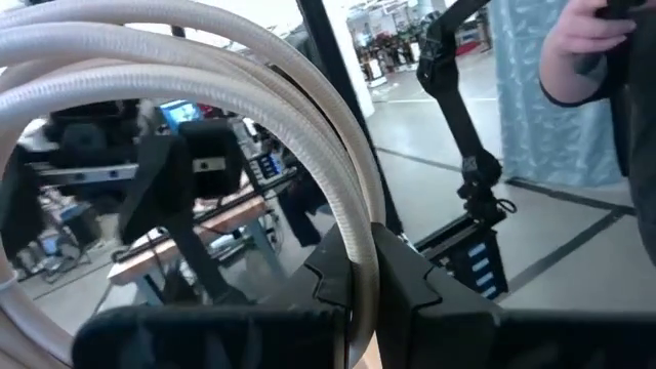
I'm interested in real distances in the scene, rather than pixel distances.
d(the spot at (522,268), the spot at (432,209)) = 101.8 cm
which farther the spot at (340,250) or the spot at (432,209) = The spot at (432,209)
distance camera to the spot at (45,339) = 10.1 cm
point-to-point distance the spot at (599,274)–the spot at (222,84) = 206.0 cm
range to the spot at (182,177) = 23.5 cm
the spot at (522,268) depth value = 182.0 cm
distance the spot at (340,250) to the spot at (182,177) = 18.7 cm
